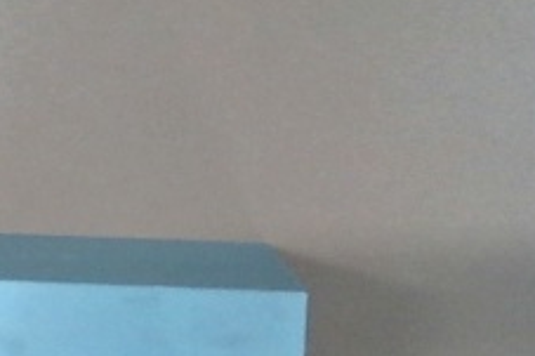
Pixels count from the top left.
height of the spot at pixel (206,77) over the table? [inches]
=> About 0.0 inches
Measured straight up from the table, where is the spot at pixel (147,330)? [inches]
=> About 3.0 inches
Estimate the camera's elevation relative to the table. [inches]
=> About 10.7 inches
